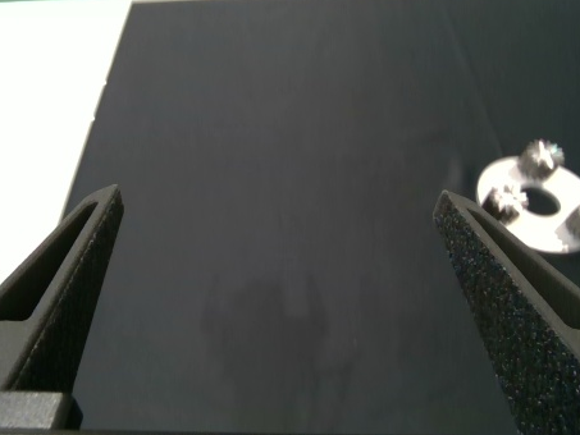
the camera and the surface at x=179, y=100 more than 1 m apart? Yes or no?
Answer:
No
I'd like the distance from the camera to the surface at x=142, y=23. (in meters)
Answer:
0.779 m
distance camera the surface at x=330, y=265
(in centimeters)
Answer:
49.5 cm
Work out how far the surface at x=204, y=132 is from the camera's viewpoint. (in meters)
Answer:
0.609 m
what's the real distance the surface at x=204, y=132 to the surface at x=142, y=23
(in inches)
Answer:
13.6 in
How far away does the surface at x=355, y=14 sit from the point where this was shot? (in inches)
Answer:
31.5 in
